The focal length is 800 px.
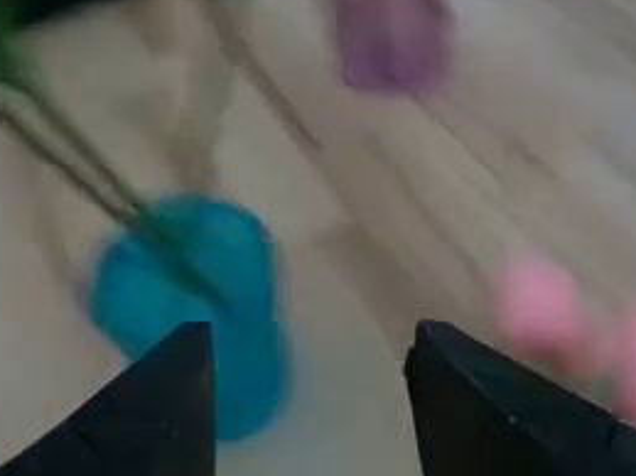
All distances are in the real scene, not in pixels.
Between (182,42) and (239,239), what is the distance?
28.6 cm

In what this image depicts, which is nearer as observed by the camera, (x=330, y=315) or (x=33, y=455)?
(x=33, y=455)

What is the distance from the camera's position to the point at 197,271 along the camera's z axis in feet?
0.876

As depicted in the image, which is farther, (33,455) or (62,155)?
(62,155)

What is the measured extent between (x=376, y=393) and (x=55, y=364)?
0.478 feet

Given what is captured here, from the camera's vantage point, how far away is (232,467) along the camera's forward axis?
0.307 meters

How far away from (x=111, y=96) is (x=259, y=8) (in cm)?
12.1

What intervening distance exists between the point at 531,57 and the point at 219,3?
0.719 ft

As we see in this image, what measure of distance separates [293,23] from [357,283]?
0.228 meters

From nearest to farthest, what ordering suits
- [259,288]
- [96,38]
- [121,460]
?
[121,460] < [259,288] < [96,38]

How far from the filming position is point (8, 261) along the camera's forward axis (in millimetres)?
404

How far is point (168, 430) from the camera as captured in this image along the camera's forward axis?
0.234 feet

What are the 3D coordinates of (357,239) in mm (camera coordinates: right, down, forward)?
(17, 0, 377)

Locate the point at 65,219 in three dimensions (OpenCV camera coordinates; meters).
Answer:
(-0.137, -0.010, 0.419)

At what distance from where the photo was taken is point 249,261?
0.275 metres

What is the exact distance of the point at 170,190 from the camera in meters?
0.423

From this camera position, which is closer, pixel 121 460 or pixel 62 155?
pixel 121 460

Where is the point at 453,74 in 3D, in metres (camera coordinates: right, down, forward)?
(0.075, -0.092, 0.454)

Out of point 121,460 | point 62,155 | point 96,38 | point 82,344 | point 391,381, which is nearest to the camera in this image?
point 121,460

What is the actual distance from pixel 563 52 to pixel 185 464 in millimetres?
422

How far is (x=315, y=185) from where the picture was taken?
40.7cm

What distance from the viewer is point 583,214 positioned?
36.8cm

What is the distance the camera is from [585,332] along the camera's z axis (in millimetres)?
324
